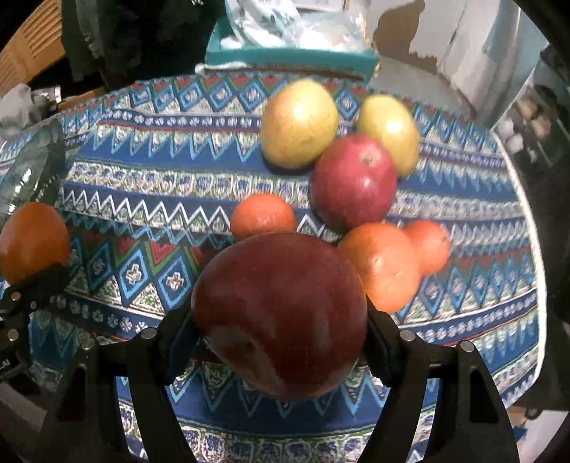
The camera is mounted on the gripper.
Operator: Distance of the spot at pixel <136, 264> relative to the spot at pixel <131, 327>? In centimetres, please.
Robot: 5.1
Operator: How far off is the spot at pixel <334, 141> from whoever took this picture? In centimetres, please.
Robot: 16.1
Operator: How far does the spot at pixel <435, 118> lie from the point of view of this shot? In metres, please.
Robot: 0.229
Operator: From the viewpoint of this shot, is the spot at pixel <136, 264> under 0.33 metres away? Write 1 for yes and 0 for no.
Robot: 1
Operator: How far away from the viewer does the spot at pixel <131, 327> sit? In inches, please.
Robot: 5.1
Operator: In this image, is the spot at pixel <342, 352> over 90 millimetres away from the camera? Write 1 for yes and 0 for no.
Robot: 0
